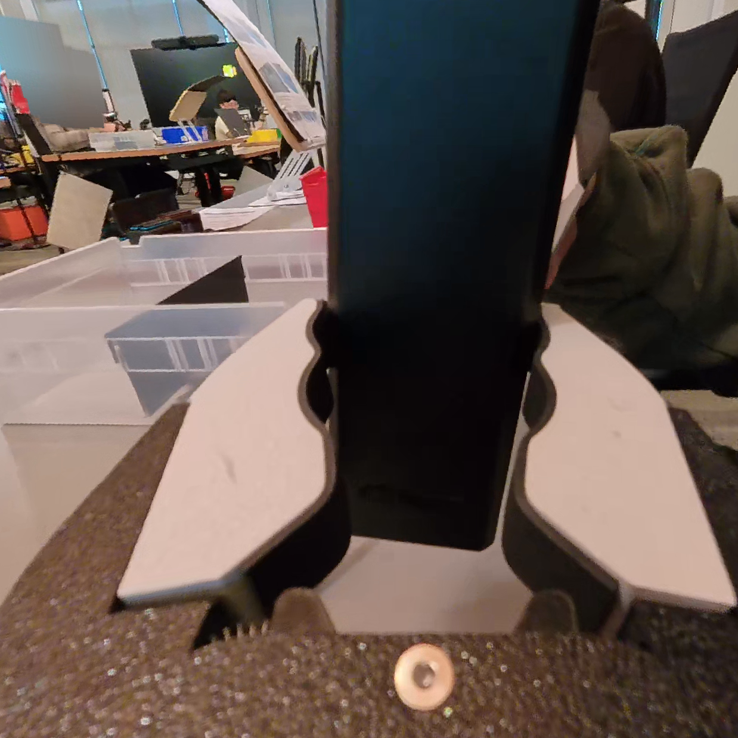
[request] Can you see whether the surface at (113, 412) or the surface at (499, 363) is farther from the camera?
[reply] The surface at (113, 412)
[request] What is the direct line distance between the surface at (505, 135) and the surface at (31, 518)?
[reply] Roughly 349mm
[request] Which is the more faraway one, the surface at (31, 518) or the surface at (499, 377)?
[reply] The surface at (31, 518)
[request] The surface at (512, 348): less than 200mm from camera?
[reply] Yes
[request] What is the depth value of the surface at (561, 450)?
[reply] Roughly 77mm
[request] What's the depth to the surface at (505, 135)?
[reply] Roughly 88mm
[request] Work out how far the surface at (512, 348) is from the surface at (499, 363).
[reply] Roughly 5mm
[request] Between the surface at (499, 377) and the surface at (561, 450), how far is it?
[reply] Roughly 38mm
